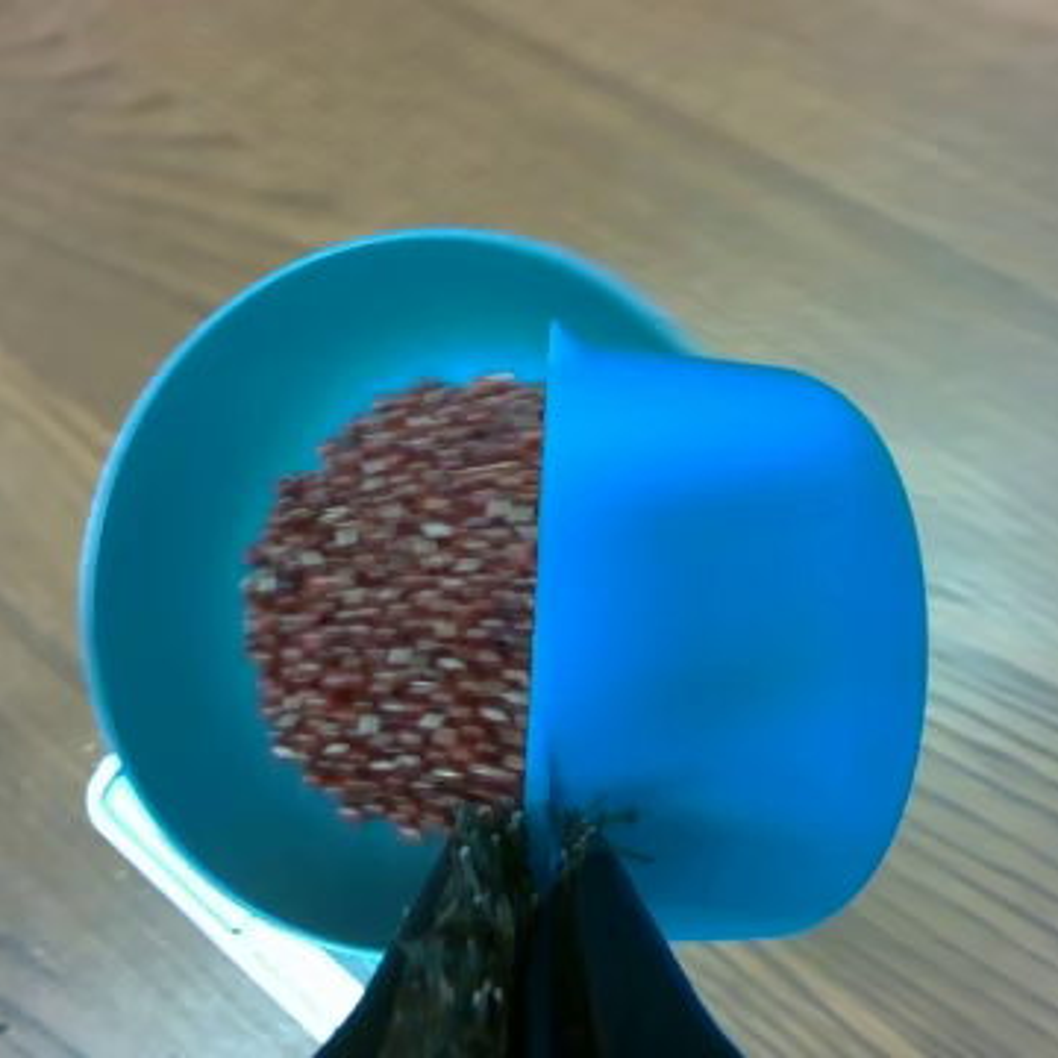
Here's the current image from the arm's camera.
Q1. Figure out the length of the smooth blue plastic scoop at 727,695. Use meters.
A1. about 0.070m

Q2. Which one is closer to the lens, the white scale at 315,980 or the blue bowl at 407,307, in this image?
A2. the blue bowl

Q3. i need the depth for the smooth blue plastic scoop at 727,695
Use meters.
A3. about 0.101m

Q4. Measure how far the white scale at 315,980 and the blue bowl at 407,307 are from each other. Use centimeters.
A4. about 21.0cm

